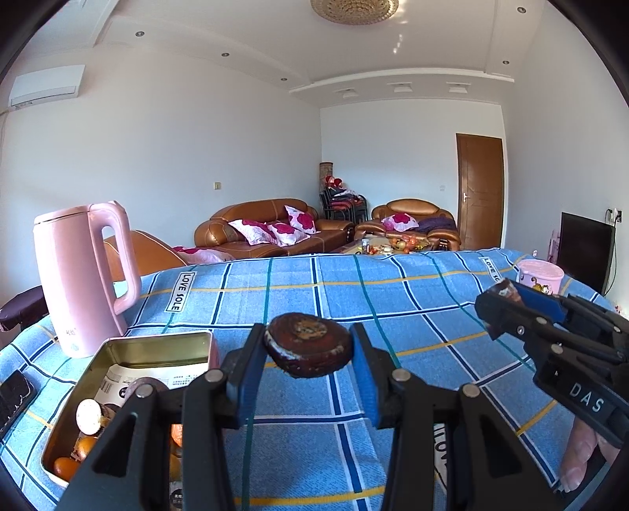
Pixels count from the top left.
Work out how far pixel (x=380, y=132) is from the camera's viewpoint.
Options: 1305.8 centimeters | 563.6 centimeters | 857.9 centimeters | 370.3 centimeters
370.3 centimeters
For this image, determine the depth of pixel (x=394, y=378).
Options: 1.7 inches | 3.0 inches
3.0 inches
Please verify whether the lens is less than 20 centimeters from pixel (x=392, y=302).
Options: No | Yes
No
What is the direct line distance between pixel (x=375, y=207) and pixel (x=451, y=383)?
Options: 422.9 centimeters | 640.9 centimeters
422.9 centimeters
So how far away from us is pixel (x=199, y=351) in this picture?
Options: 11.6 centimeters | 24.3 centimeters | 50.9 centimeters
24.3 centimeters
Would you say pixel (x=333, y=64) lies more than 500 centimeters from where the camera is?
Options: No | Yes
No
